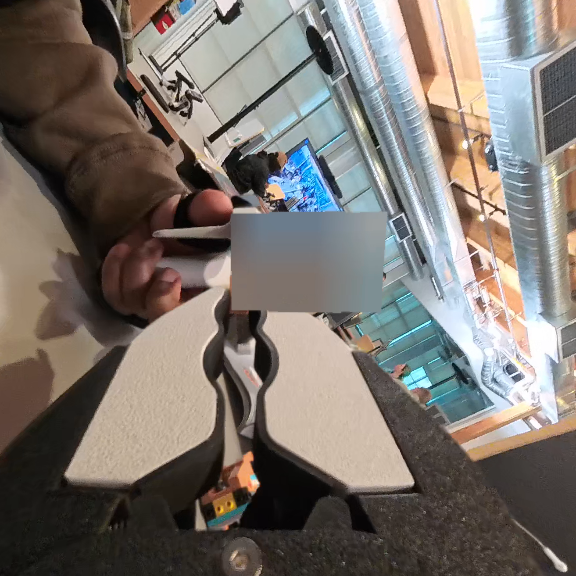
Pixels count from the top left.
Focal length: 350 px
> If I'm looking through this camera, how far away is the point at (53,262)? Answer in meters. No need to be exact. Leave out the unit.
0.22
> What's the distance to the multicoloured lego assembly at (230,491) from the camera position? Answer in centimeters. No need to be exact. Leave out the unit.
21
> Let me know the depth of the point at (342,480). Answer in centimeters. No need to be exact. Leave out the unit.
6
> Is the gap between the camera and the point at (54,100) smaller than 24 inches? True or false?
True
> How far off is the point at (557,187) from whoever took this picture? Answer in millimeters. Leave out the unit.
3127
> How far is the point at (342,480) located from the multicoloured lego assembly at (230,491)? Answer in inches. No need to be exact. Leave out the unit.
7
